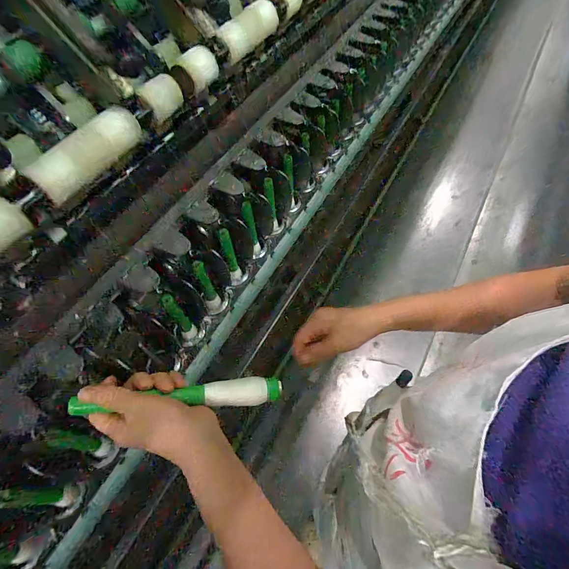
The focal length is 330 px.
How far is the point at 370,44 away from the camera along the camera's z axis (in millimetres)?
781

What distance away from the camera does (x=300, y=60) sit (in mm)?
690

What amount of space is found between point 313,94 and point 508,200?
1459mm

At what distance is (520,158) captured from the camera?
1859mm

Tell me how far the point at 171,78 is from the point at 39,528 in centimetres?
57.4

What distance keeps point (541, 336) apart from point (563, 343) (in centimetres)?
3.1

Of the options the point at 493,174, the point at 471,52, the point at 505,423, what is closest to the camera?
the point at 505,423

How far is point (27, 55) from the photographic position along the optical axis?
0.321m

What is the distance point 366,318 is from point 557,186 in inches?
77.19

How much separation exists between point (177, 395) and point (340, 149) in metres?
0.695

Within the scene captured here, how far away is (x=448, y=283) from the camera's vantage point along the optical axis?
62.31 inches

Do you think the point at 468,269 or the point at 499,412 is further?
the point at 468,269

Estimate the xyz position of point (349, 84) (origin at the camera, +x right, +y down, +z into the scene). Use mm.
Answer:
(148, -454, 754)

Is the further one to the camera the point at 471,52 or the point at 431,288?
the point at 471,52

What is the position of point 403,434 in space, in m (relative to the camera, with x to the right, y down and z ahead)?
(0.101, 0.127, 0.282)

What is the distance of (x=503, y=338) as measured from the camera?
0.878ft

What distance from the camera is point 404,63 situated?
1033mm

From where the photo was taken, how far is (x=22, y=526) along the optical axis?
423 mm

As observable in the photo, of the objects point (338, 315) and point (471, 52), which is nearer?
point (338, 315)

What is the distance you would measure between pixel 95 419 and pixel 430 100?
2.060 m

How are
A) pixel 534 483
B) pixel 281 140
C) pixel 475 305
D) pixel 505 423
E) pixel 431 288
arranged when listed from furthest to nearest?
pixel 431 288 → pixel 281 140 → pixel 475 305 → pixel 505 423 → pixel 534 483

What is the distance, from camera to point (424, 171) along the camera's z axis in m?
1.810

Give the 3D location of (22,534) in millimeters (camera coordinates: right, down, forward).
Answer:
(-330, 316, 420)
